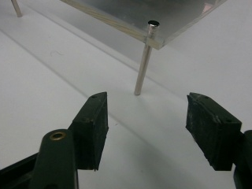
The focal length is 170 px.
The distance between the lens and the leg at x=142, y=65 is 13.9 centimeters.
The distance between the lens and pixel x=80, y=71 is 18.4 centimeters.
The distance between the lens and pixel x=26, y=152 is 13.7 centimeters.
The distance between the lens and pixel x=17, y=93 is 17.1 centimeters.
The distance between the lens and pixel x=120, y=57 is 19.3 centimeters.
